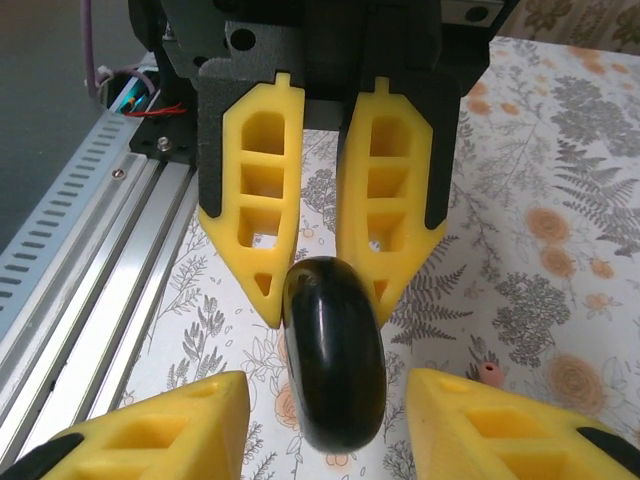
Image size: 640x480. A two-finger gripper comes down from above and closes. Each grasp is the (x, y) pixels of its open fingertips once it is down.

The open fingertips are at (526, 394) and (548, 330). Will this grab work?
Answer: No

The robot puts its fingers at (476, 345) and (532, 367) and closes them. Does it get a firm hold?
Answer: No

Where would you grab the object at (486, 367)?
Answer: [[477, 397], [495, 360]]

